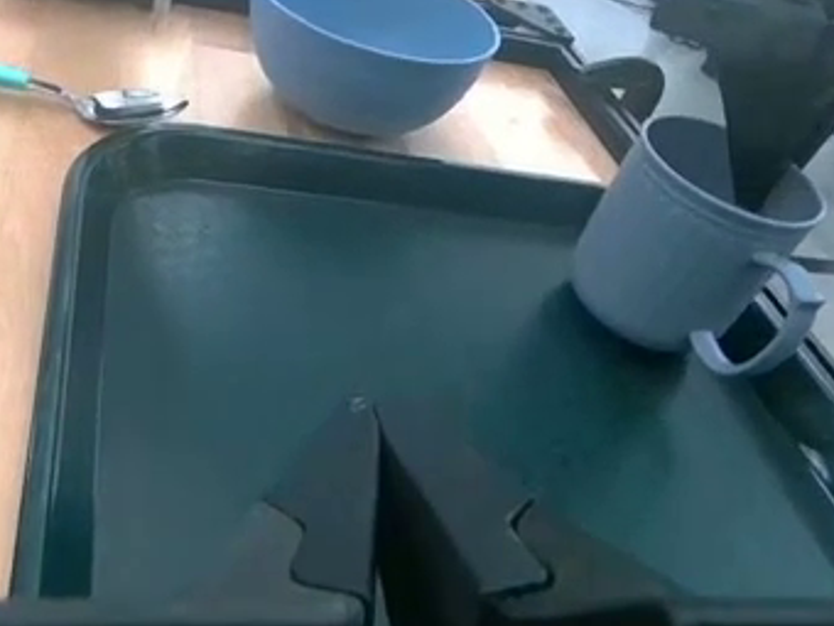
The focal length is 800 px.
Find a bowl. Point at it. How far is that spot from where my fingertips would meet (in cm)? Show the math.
Where the fingertips would meet: pixel (383, 446), depth: about 10.9 cm
Bowl: pixel (342, 42), depth: about 40.5 cm
Forward = object depth - fingertip depth = 40.5 - 10.9 = 29.6 cm
Right of the fingertips: about 0.8 cm
Down from the fingertips: about -15.4 cm
Distance = sqrt(forward^2 + right^2 + down^2) = sqrt(29.6^2 + 0.8^2 + (-15.4)^2) = 33.4 cm
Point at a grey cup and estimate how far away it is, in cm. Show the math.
Location: (680, 254)
Opposite edges: (605, 195), (815, 313)
Size in pixels = sqrt((815 - 605)^2 + (313 - 195)^2) = 241 px
Actual size: about 10.8 cm
Distance from the camera = focal length * actual size / size in pixels = 800 * 10.8 / 241 = 35.9 cm
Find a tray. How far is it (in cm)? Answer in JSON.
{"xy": [293, 276], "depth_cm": 37.2}
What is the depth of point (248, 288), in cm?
35.7
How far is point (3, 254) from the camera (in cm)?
33.6
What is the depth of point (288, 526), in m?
0.069
